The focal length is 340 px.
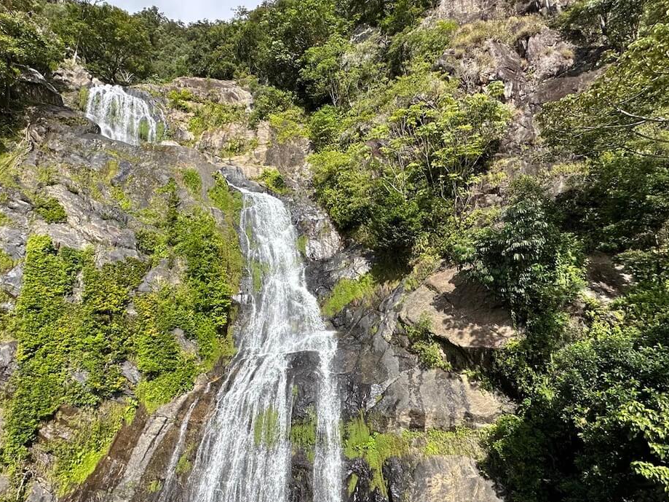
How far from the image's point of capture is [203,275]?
1390cm

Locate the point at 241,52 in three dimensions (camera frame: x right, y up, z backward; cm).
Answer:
(-1051, 2192, -3711)

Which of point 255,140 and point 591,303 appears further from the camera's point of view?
point 255,140

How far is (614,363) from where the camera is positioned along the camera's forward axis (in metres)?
6.87

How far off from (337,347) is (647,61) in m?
11.5

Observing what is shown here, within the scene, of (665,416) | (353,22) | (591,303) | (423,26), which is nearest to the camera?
(665,416)

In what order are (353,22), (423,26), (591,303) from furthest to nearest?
(353,22)
(423,26)
(591,303)

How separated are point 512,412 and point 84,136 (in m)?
21.7

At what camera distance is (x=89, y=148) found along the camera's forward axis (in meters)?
16.2

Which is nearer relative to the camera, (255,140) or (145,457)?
(145,457)

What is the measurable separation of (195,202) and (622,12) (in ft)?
69.9

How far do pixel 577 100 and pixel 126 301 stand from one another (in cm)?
1581

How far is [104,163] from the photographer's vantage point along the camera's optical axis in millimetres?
15893

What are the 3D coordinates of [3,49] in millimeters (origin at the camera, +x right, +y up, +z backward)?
(-15423, 9312, -14694)

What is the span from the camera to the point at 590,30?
1910 cm

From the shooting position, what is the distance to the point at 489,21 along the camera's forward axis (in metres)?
22.1

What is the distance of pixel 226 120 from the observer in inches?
1053

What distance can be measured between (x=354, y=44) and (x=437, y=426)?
94.6 feet

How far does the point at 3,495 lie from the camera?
8.46 metres

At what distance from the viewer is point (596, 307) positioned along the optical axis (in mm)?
8963

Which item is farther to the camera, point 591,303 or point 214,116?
point 214,116

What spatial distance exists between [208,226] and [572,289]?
13.5m

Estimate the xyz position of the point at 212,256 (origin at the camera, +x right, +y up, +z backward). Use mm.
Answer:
(-5393, -273, -14401)
